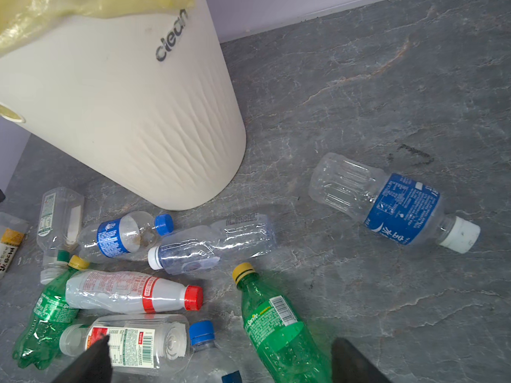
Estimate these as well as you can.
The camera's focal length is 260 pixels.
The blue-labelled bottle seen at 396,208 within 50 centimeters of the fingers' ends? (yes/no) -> yes
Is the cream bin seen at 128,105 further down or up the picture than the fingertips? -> up
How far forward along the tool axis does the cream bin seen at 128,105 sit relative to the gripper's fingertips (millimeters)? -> 182 millimeters
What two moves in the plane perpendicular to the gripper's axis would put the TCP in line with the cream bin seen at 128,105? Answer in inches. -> left: 3.1 inches and up: 2.4 inches
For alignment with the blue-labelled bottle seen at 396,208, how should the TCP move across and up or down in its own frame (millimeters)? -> right: 184 millimeters and down: 32 millimeters
